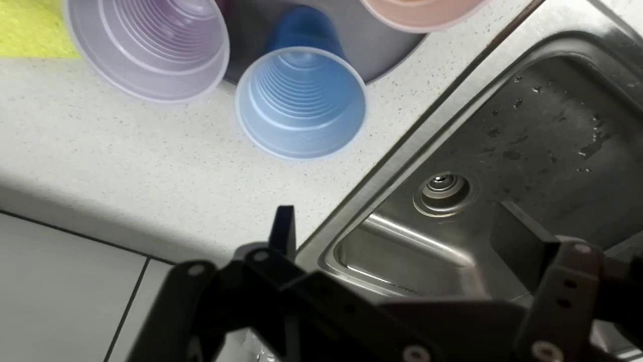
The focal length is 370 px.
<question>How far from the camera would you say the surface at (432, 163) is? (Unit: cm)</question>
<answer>Around 61.8cm</answer>
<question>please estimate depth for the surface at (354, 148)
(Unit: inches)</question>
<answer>Around 16.9in</answer>
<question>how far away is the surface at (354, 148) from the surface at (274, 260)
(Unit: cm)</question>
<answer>Around 32.9cm</answer>
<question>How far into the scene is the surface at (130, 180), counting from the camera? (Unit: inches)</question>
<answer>Around 18.2in</answer>
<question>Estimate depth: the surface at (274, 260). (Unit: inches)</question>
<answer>Around 4.3in</answer>
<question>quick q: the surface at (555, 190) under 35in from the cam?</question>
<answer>Yes</answer>
